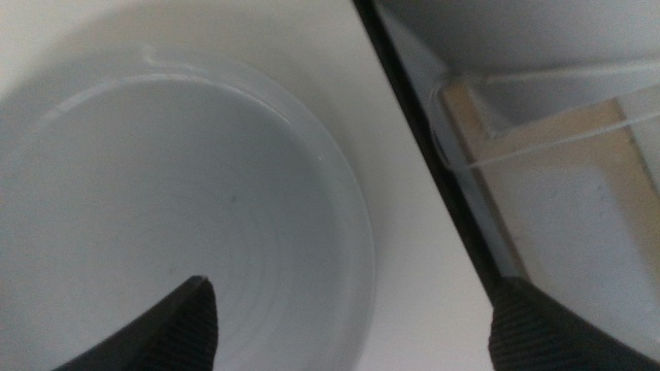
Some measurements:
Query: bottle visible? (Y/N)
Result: N
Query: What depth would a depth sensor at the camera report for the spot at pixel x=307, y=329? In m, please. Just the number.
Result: 0.203
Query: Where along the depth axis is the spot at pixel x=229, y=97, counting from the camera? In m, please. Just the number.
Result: 0.200
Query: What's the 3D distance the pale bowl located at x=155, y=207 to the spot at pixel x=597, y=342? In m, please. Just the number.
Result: 0.175
